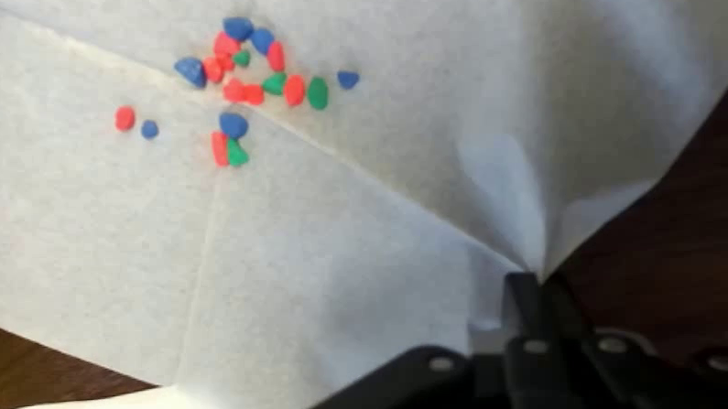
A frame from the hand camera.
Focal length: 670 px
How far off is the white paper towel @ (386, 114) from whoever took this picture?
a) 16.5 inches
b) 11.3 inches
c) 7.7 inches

c

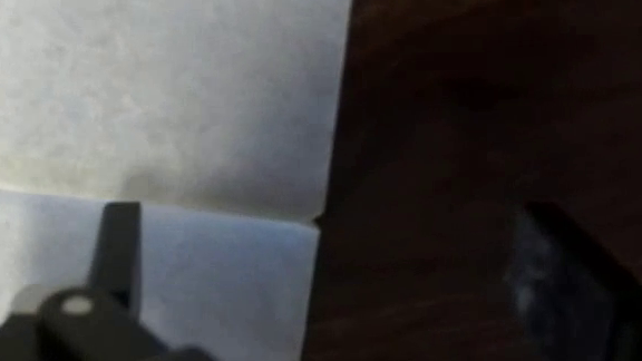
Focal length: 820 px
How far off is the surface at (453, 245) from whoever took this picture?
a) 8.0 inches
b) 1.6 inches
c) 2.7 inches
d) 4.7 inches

a

